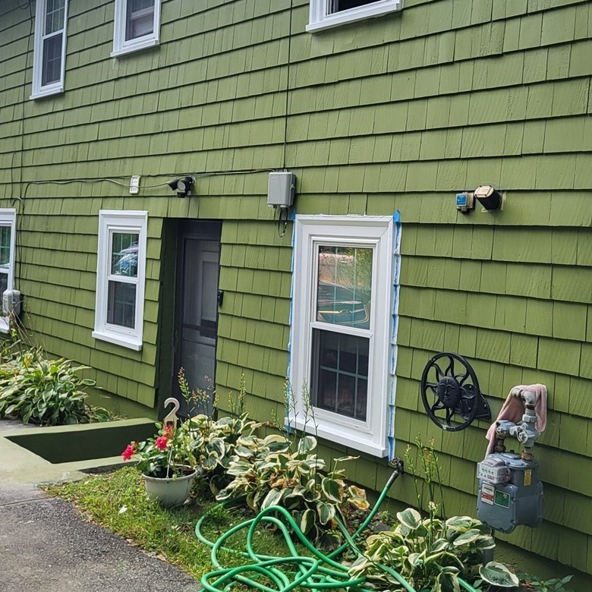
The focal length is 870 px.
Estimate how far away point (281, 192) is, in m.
5.91
